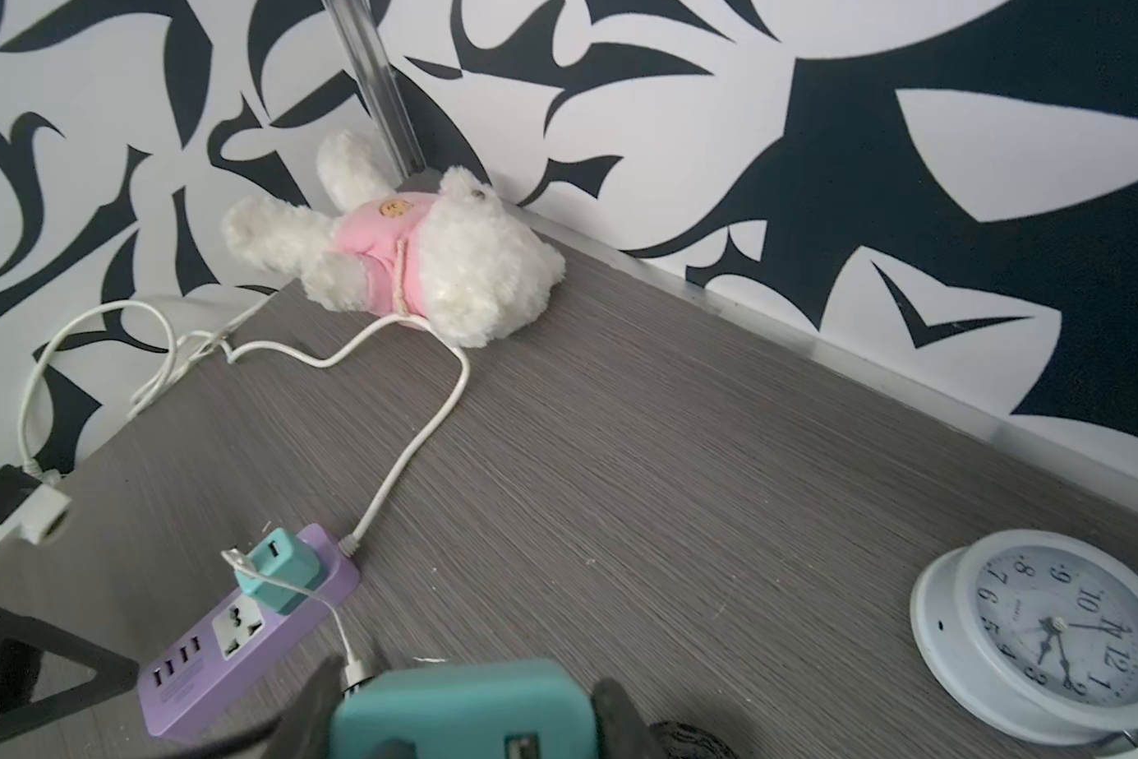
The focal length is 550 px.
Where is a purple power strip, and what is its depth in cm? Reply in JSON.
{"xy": [191, 688], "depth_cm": 37.3}
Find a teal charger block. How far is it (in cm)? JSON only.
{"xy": [497, 729], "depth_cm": 7.8}
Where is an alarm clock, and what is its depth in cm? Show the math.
Position in the image: (1061, 650)
Endpoints: (1034, 742), (1108, 555)
Span in the image = √((1108 − 1034)² + (742 − 555)²) = 201 px
Real span ≈ 8.8 cm
Distance from the camera = focal length × real span ÷ span in the image = 550 × 8.8 ÷ 201 = 24.1 cm
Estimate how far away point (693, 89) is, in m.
0.389
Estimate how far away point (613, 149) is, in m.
0.478
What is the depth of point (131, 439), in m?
0.588
